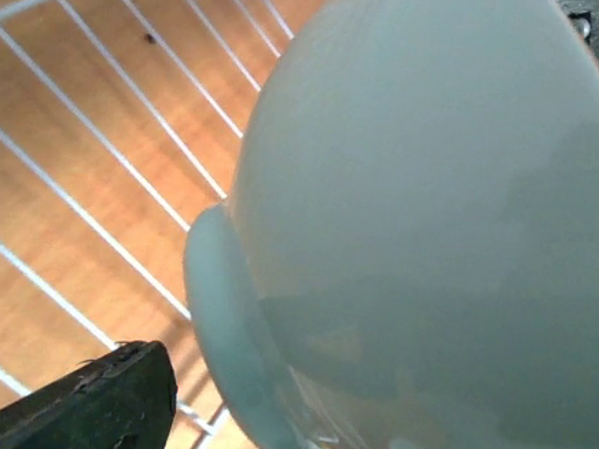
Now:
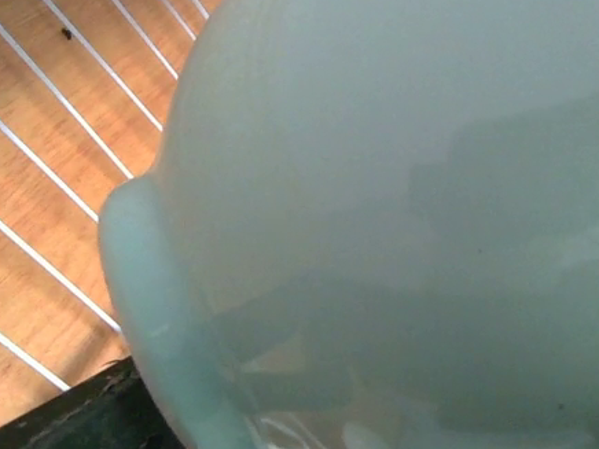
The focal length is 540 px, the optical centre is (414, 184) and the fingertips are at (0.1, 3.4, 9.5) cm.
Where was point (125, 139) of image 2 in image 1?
[202, 139]
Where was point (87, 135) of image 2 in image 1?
[168, 136]
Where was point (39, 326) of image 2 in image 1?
[124, 316]
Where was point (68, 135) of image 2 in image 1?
[150, 136]
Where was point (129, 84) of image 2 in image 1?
[206, 86]
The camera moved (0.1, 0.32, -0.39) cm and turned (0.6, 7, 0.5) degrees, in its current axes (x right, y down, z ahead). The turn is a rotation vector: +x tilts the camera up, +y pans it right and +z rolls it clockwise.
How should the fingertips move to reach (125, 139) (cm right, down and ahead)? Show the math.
Match in image 1: (202, 139)
Lens distortion: small
Corrected for the turn = (202, 139) rotated by (-0.6, -7, -0.5) degrees = (121, 144)
Parallax in y = 144 − 139 = 5 px, too small to triangulate
Estimated depth ≈ 27.7 cm
Right of the camera ≈ -15.0 cm
Down from the camera ≈ -2.3 cm
From the fingertips = (right, down, depth) − fingertips = (-15.0, -2.3, 27.7) − (0.1, 3.4, 9.5) = (-15.1, -5.7, 18.2) cm
Between the fingers? no
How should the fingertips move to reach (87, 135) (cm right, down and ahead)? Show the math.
Match in image 1: (168, 136)
Lens distortion: small
Corrected for the turn = (168, 136) rotated by (-0.6, -7, -0.5) degrees = (83, 141)
Parallax in y = 141 − 135 = 6 px, too small to triangulate
Estimated depth ≈ 26.1 cm
Right of the camera ≈ -16.0 cm
Down from the camera ≈ -2.4 cm
From the fingertips = (right, down, depth) − fingertips = (-16.0, -2.4, 26.1) − (0.1, 3.4, 9.5) = (-16.1, -5.8, 16.6) cm
Between the fingers? no
